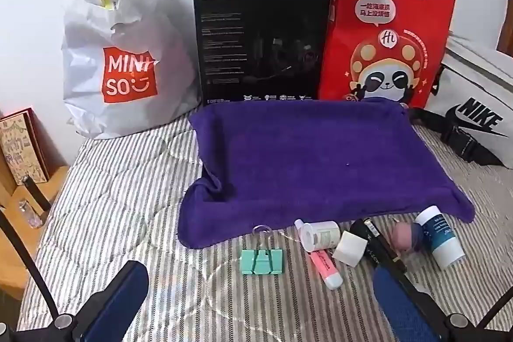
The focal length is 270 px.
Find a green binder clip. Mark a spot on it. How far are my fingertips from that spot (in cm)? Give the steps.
Where the fingertips would meet: pixel (261, 255), depth ≈ 13.1 cm
Green binder clip: pixel (262, 260), depth ≈ 26.4 cm
Ahead = object depth - fingertip depth = 26.4 - 13.1 = 13.3 cm
Right of the fingertips ≈ 0.0 cm
Down from the fingertips ≈ 4.0 cm
Distance = √(ahead² + right² + down²) = √(13.3² + 0.0² + 4.0²) = 13.9 cm
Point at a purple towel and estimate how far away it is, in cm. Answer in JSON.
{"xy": [279, 163], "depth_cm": 36.9}
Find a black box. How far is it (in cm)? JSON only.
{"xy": [262, 29], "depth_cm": 36.7}
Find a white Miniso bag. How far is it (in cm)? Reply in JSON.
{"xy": [128, 68], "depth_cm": 31.6}
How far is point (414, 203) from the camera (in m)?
0.30
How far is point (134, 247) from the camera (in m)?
0.28
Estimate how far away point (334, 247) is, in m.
0.29
